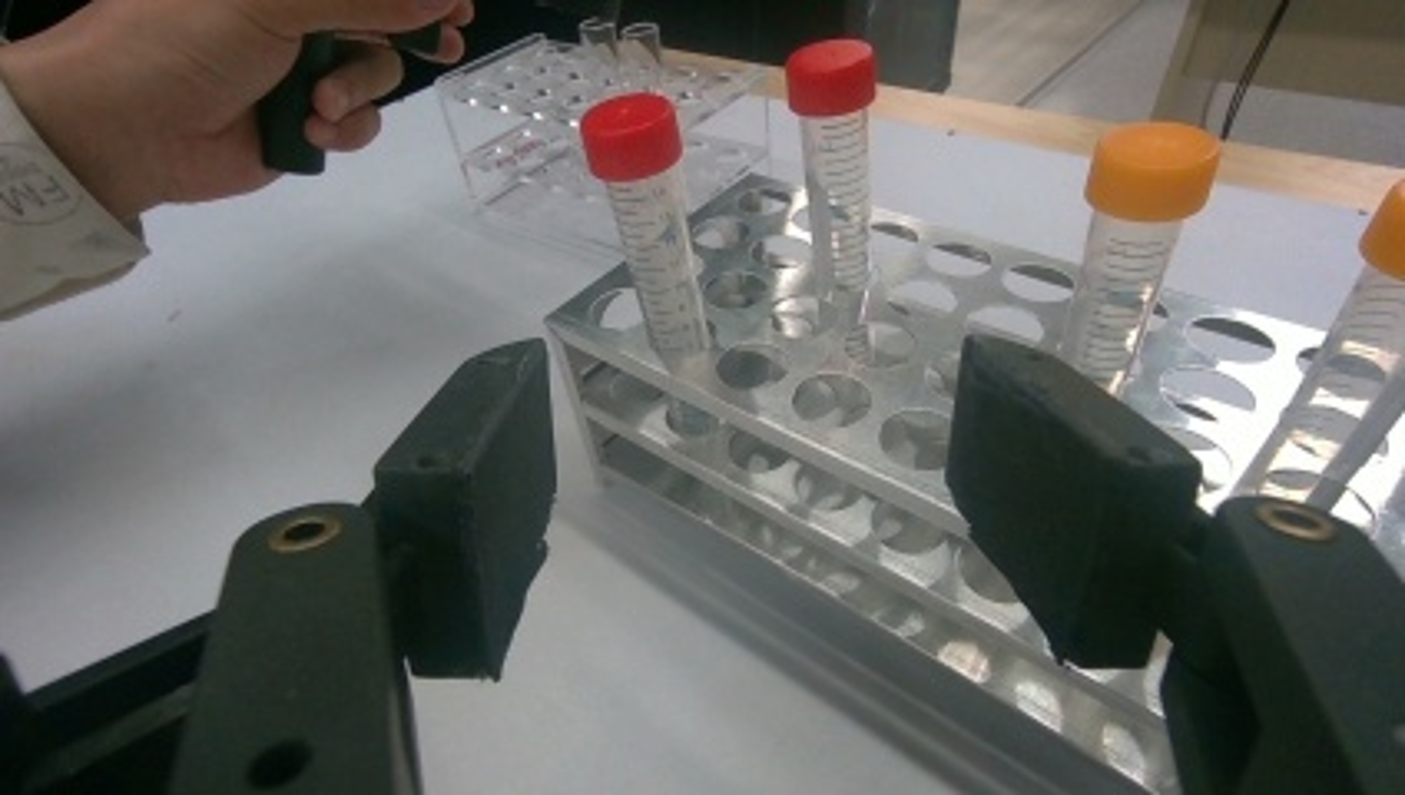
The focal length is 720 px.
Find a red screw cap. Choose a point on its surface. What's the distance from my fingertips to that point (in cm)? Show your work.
Where the fingertips would meet: pixel (758, 439), depth ≈ 11.2 cm
Red screw cap: pixel (631, 137), depth ≈ 14.9 cm
Forward = object depth − fingertip depth = 14.9 − 11.2 = 3.7 cm
Right of the fingertips ≈ -2.3 cm
Down from the fingertips ≈ -6.0 cm
Total distance = √(forward² + right² + down²) = √(3.7² + (-2.3)² + (-6.0)²) = 7.4 cm
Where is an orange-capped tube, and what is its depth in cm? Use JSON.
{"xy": [1154, 167], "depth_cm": 13.0}
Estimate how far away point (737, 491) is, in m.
0.196
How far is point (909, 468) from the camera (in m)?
0.156
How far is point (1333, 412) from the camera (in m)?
0.147
